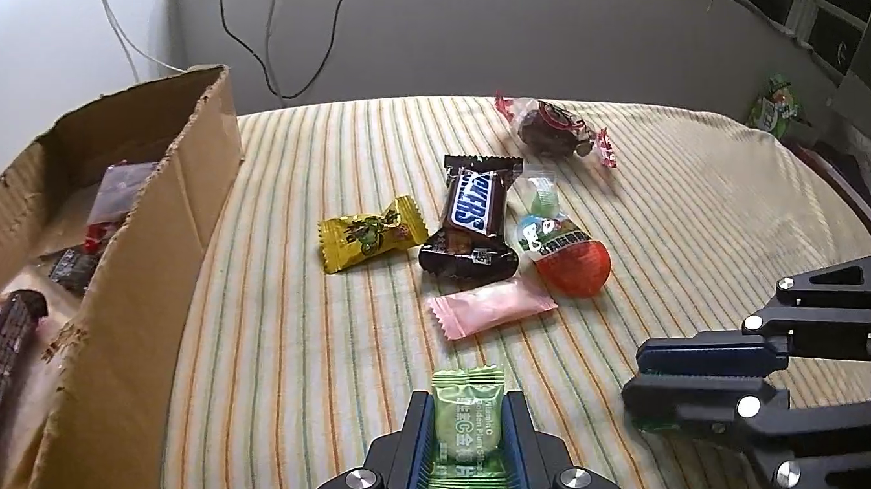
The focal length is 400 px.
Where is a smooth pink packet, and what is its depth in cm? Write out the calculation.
Pixel: (492, 310)
Edge pixels: (438, 320), (546, 292)
Size in pixels = √((546 − 438)² + (320 − 292)²) = 112 px
Physical size ≈ 4.7 cm
Distance = focal length × physical size ÷ size in pixels = 400 × 4.7 ÷ 112 = 16.8 cm
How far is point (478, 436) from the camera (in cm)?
11.6
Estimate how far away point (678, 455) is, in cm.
12.5
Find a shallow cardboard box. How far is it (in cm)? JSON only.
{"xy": [126, 285], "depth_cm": 8.7}
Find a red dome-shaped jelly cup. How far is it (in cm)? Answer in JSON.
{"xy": [570, 258], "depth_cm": 16.7}
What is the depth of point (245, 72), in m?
0.474
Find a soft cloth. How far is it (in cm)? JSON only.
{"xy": [670, 207], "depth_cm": 23.1}
